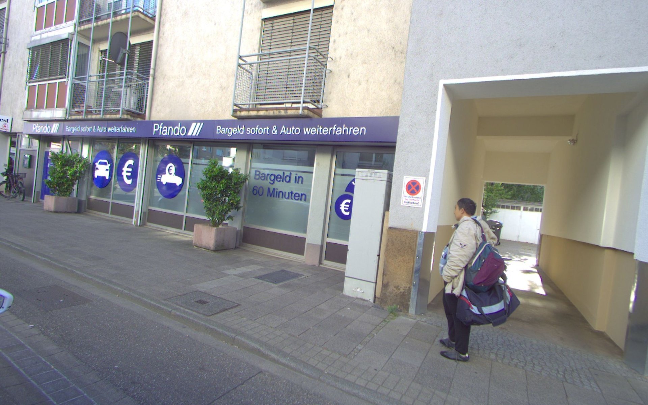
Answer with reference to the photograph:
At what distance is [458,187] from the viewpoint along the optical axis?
6815mm

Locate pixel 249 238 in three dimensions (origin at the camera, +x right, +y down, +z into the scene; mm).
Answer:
(-1790, 607, 7863)

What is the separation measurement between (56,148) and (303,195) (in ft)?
39.0

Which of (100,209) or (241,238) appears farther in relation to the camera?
(100,209)

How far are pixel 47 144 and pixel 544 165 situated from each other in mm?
18921

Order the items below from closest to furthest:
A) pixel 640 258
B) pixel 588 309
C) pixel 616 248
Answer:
pixel 640 258 < pixel 616 248 < pixel 588 309

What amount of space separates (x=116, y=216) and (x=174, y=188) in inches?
109

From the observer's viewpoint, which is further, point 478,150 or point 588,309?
point 478,150

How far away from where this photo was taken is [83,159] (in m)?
11.1

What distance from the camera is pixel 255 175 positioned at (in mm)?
7855

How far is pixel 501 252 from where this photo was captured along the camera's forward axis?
320 centimetres

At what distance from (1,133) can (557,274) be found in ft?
71.6

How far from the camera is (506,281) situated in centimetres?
317

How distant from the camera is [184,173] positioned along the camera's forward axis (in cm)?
903

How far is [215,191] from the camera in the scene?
7160mm

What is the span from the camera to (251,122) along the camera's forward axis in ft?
23.7

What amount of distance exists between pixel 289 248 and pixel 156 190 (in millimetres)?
5092

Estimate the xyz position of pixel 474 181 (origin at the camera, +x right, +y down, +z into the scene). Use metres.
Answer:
(4.46, -0.86, 9.99)

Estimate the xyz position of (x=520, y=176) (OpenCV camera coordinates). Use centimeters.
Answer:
(757, -130, 1295)

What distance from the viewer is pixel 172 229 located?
359 inches

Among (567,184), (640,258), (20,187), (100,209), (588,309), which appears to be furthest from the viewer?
(20,187)

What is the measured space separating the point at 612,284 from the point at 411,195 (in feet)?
10.7
